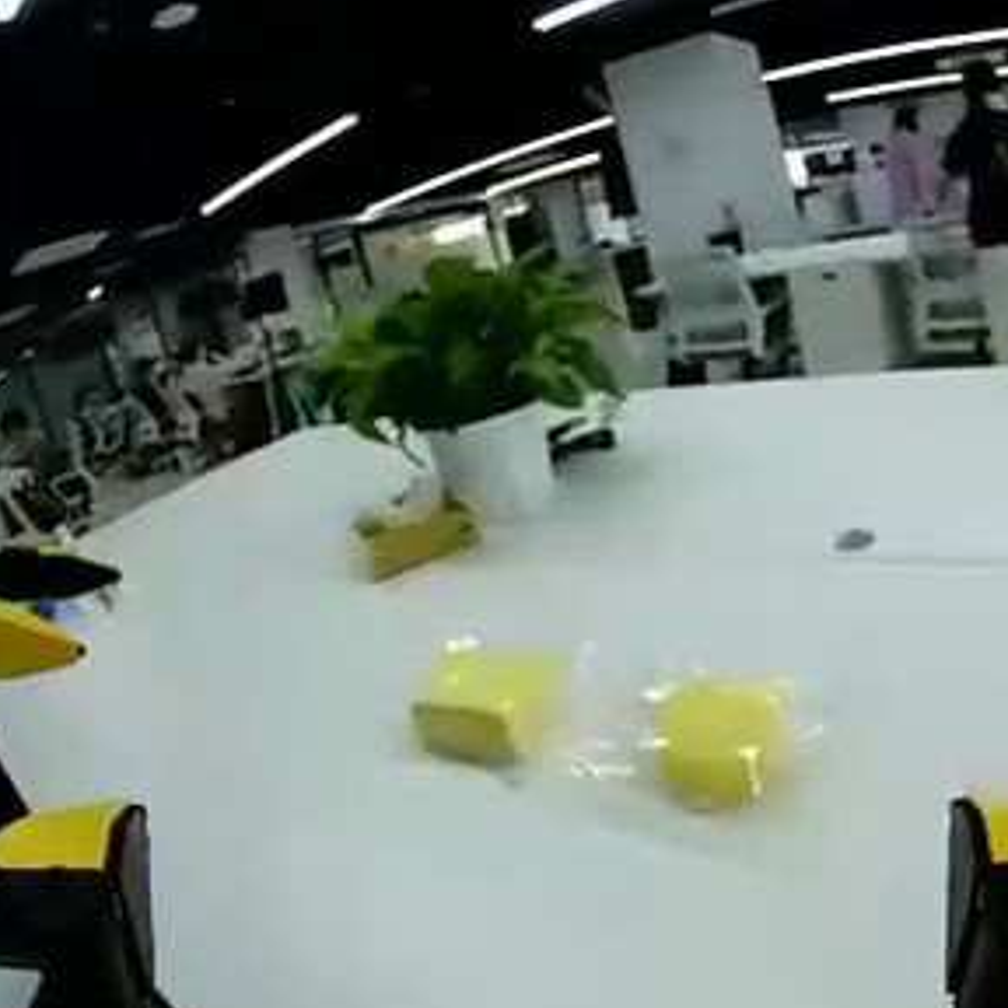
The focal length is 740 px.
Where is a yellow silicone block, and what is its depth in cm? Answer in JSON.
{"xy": [484, 708], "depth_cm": 45.8}
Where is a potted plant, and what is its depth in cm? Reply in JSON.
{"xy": [460, 362], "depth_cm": 76.3}
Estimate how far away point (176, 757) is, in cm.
54.3
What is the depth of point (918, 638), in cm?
45.8
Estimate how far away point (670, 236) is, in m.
5.279
